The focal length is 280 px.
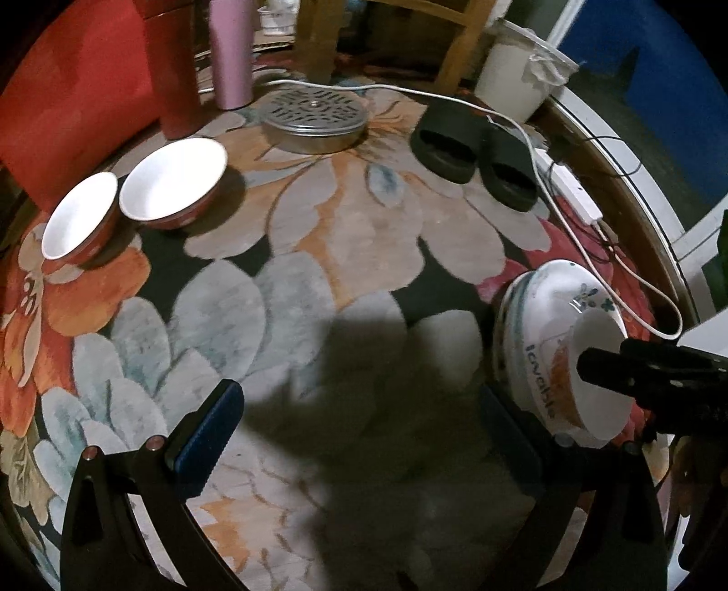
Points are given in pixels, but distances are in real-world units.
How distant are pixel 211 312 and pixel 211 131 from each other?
268 millimetres

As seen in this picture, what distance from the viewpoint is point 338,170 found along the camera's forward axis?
0.286 metres

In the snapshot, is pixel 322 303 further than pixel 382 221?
No

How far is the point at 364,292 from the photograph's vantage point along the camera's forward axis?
0.231 meters

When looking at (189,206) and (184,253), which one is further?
(184,253)

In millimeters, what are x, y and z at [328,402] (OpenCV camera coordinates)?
(-25, 71, 189)

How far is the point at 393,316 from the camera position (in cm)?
22.7

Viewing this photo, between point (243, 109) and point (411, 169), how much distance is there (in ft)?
0.873

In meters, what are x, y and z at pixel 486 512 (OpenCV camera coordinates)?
(0.104, 0.176, 0.169)

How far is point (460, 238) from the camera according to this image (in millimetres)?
281

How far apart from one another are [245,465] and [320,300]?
0.139m

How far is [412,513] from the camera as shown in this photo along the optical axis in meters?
0.164

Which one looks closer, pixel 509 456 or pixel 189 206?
pixel 509 456

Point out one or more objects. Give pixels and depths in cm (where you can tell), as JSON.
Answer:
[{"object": "red cylinder", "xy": [175, 68]}, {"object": "perforated metal steamer tray", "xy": [314, 118], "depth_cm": 26.8}, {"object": "pink tumbler", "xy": [230, 55]}]

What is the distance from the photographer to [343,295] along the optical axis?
225 millimetres

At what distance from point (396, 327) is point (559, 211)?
384mm

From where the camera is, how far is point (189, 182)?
22.0 centimetres

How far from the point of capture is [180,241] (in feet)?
0.700
